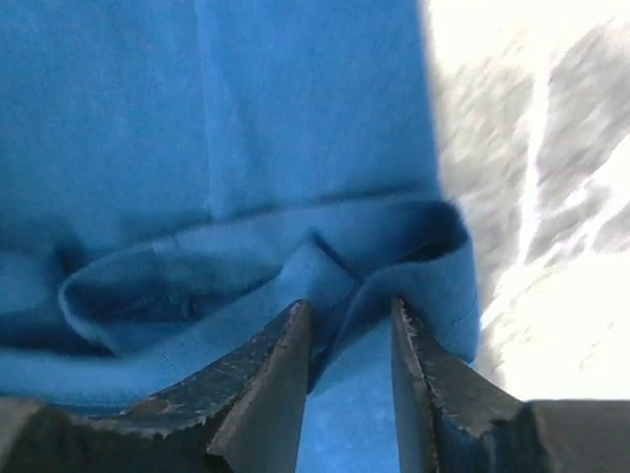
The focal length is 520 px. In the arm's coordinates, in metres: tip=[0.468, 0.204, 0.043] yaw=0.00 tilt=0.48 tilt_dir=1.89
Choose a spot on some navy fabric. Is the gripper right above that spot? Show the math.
Navy fabric: at (186, 136)
Spot straight below the gripper: (350, 310)
Gap right in the image: about -0.052 m
Gap up in the image: about 0.046 m
Image right, in the arm's axes = (cos(yaw), sin(yaw)) = (cos(0.00), sin(0.00)) = (1.000, 0.000)
Image up, in the arm's axes = (-sin(yaw), cos(yaw)) = (0.000, 1.000)
Move = gap right * image right + gap up * image up = -0.052 * (1.000, 0.000) + 0.046 * (0.000, 1.000) = (-0.052, 0.046) m
New position = tip + move = (0.468, 0.204) + (-0.052, 0.046) = (0.416, 0.250) m
Length of the move = sqrt((-0.052)^2 + 0.046^2) = 0.069 m
Lined up (within 0.02 m)? 0.069 >= 0.02, so no
